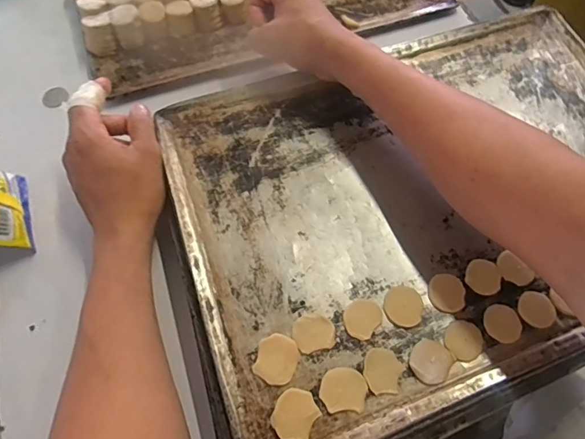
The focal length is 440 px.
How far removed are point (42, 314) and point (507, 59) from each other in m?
0.52

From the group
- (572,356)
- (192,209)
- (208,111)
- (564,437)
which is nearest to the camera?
(572,356)

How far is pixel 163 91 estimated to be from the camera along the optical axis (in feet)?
1.66

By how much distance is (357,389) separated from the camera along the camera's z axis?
32.3 cm

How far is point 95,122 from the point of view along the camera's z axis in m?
0.41

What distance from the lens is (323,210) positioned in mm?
393

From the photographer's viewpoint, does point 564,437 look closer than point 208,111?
No

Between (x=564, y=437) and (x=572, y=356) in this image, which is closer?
(x=572, y=356)

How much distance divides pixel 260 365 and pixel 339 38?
10.91 inches

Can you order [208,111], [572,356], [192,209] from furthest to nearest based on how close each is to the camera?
[208,111] → [192,209] → [572,356]

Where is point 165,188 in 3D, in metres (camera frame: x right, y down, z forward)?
(-0.111, -0.028, 0.407)

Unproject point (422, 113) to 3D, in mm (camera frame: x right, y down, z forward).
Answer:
(102, -82, 335)

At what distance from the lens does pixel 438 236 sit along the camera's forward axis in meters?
0.38

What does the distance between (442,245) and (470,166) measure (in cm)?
9.2

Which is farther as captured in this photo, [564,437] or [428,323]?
[564,437]

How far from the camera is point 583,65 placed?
0.45 metres

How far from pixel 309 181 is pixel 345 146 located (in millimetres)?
51

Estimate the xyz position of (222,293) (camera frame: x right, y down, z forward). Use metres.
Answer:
(-0.053, 0.058, 0.359)

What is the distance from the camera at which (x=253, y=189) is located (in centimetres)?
40.4

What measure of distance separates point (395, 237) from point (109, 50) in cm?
40.1

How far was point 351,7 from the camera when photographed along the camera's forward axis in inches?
22.05

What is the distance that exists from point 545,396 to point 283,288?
1.269ft

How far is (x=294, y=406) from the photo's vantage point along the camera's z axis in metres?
0.32
